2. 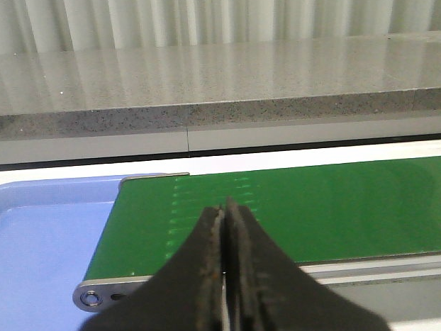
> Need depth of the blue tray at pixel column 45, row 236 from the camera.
422 mm
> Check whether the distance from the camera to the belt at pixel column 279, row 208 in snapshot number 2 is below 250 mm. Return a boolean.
false
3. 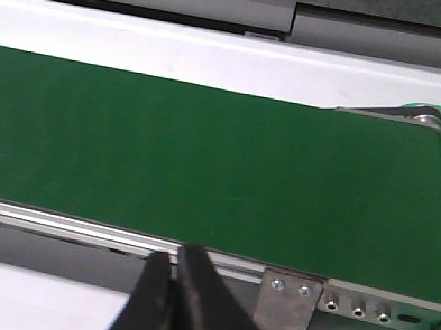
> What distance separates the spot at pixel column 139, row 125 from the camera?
385 mm
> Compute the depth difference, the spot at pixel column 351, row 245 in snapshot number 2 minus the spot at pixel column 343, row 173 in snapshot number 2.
-98 mm
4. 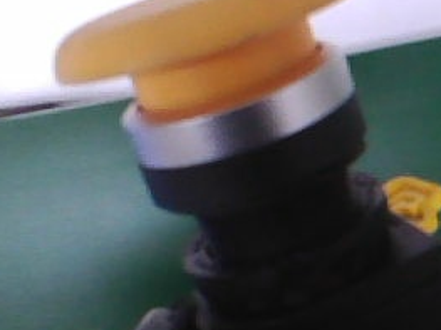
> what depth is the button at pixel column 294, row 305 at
107 mm
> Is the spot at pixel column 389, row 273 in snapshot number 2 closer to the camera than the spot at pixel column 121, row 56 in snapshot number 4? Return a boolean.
false
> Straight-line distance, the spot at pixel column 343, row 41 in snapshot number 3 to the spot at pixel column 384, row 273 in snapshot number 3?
327 mm
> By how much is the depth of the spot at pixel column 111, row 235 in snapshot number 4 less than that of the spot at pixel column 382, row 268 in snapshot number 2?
47 mm
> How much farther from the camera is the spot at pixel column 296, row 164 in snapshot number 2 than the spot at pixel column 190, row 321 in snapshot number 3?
452 mm
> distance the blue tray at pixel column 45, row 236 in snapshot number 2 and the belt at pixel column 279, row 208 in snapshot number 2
282 mm
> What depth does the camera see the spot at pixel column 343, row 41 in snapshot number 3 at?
588 mm
